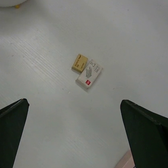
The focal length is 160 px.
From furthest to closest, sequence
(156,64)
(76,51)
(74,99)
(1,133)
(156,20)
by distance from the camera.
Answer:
(156,20)
(156,64)
(76,51)
(74,99)
(1,133)

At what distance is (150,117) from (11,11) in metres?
0.327

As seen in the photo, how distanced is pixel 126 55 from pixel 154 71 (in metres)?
0.079

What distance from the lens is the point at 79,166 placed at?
283mm

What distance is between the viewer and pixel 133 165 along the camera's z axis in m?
0.291

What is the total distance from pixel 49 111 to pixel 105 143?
0.125 metres

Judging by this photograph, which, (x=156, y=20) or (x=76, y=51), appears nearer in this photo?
(x=76, y=51)

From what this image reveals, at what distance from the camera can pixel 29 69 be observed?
29.3 centimetres

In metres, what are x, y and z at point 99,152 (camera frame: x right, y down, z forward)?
(0.028, 0.129, 0.300)

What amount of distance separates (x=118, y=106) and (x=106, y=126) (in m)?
0.048

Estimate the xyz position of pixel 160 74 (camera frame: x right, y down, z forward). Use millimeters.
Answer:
(181, -23, 384)

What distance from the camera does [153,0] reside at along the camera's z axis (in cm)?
43.2

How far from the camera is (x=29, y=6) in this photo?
1.052 feet

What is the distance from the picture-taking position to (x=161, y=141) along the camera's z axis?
0.267ft

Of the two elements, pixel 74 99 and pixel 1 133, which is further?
pixel 74 99

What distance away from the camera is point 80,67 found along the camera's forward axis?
1.027ft

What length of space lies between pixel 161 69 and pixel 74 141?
265mm

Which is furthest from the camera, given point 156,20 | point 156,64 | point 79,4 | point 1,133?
point 156,20

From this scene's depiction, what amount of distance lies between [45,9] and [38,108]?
0.693ft

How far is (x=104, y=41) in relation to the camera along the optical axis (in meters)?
0.357

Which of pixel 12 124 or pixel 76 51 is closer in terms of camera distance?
pixel 12 124

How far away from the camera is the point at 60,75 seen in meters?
0.309

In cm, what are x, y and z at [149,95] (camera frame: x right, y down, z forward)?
(14.7, 2.5, 36.2)
